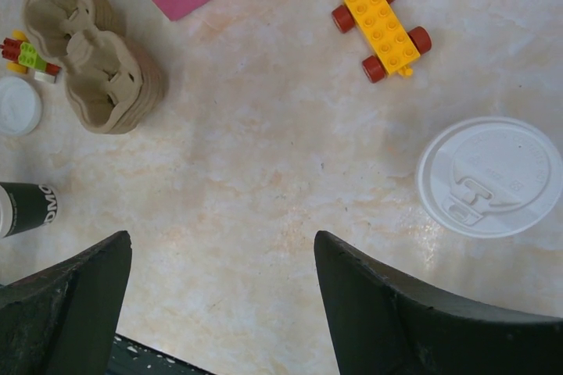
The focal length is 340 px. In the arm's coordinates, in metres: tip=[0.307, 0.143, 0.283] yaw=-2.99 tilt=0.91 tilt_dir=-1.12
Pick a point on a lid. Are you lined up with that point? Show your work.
Lid: at (490, 164)
Spot straight below the gripper: (307, 204)
Offset right in the image ≈ 0.144 m
Offset up in the image ≈ 0.038 m
Image right, in the arm's axes = (cos(yaw), sin(yaw)) = (cos(-2.99), sin(-2.99)) = (-0.989, -0.151)
Image up, in the arm's axes = (-sin(yaw), cos(yaw)) = (0.151, -0.989)
Move = offset right × image right + offset up × image up = 0.144 × (-0.989, -0.151) + 0.038 × (0.151, -0.989) = (-0.137, -0.059) m
New position = tip + move = (0.307, 0.143) + (-0.137, -0.059) = (0.170, 0.084) m
Distance to move = √((-0.137)² + (-0.059)²) = 0.149 m
Lined up (within 0.02 m)? 0.149 ≥ 0.02, so no
